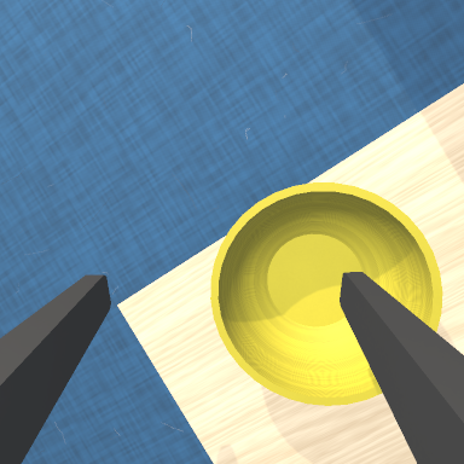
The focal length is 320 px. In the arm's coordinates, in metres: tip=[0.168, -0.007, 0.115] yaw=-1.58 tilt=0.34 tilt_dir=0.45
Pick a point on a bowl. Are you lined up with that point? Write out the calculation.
Bowl: at (301, 282)
Going straight down, the gripper lands at: (240, 270)
Gap right in the picture ≈ 0.025 m
Gap up in the picture ≈ -0.007 m
Picture right, in the arm's axes = (cos(yaw), sin(yaw)) = (cos(-1.58), sin(-1.58)) = (-0.009, -1.000)
Picture up, in the arm's axes = (-sin(yaw), cos(yaw)) = (1.000, -0.009)
Move = gap right × picture right + gap up × picture up = 0.025 × (-0.009, -1.000) + (-0.007) × (1.000, -0.009) = (-0.007, -0.025) m
Goal = tip + move = (0.168, -0.007) + (-0.007, -0.025) = (0.161, -0.032) m
Distance to move = √((-0.007)² + (-0.025)²) = 0.026 m
Lined up (within 0.02 m)? 0.026 ≥ 0.02, so no
